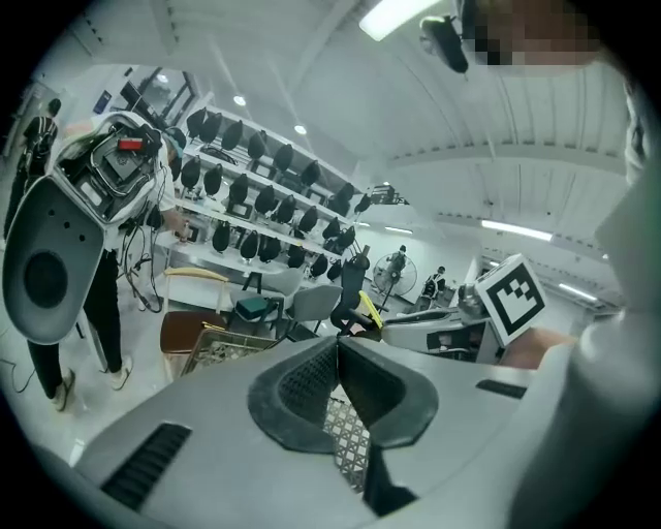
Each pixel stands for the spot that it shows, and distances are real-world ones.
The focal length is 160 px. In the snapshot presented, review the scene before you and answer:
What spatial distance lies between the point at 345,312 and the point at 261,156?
160.3 centimetres

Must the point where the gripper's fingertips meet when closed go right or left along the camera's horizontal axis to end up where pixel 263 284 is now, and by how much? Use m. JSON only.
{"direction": "left", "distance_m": 0.673}

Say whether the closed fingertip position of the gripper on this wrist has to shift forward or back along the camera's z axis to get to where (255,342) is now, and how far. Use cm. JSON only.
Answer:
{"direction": "forward", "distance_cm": 42.6}

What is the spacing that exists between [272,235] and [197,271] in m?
0.713

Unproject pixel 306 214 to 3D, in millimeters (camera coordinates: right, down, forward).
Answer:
(-255, -447, 1422)

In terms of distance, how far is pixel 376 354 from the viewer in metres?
0.082

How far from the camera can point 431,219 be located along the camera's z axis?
3.393 meters

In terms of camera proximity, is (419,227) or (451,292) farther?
(419,227)

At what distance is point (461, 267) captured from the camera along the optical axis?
11.717 ft

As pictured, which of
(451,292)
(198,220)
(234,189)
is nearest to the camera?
(234,189)

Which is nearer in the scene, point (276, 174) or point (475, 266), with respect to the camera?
point (276, 174)

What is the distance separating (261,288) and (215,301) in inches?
20.11

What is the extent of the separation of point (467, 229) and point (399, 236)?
2.476m

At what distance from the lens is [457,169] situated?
1.714 m

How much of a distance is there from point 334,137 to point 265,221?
1709 mm

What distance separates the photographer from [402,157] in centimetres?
211.0

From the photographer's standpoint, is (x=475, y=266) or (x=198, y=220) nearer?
(x=198, y=220)

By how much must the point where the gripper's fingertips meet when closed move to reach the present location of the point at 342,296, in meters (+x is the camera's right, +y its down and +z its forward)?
(0.080, 0.283, 1.396)

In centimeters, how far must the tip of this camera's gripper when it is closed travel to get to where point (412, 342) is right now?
12.3

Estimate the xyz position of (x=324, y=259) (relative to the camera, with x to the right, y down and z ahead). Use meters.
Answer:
(-0.091, -0.020, 1.642)

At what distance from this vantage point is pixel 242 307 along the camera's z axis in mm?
947

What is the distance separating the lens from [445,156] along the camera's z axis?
1.514 metres

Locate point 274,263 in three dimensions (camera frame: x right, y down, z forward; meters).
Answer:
(-0.661, 0.025, 1.681)

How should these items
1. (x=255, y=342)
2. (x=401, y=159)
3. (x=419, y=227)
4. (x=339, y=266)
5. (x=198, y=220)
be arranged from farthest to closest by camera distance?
(x=419, y=227) → (x=401, y=159) → (x=339, y=266) → (x=198, y=220) → (x=255, y=342)

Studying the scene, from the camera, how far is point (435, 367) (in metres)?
0.062

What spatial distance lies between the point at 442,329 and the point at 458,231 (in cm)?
462.8

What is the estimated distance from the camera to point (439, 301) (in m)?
3.777
